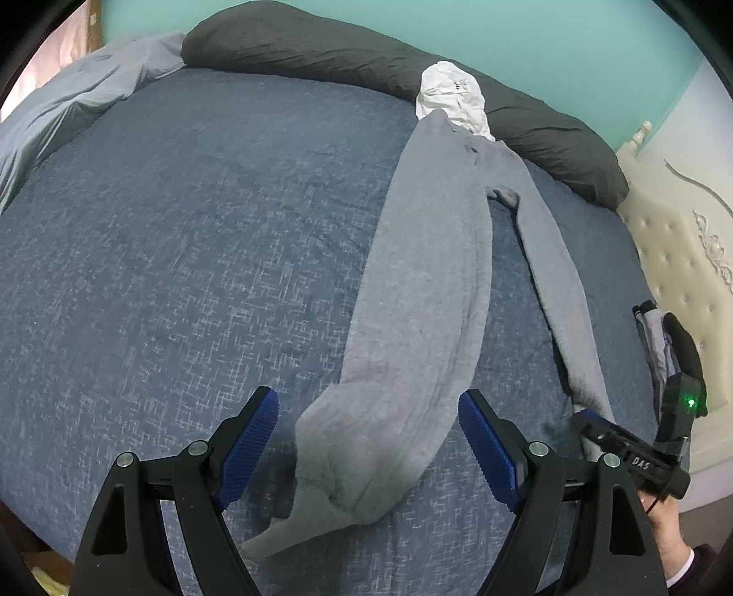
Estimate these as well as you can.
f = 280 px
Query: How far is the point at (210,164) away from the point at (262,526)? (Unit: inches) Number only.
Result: 17.6
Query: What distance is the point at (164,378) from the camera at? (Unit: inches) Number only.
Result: 7.6
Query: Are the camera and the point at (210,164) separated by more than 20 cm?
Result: yep
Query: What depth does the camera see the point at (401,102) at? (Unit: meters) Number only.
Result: 0.635
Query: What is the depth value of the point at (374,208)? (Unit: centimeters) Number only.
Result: 38.6
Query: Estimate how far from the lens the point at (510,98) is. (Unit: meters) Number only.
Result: 0.648
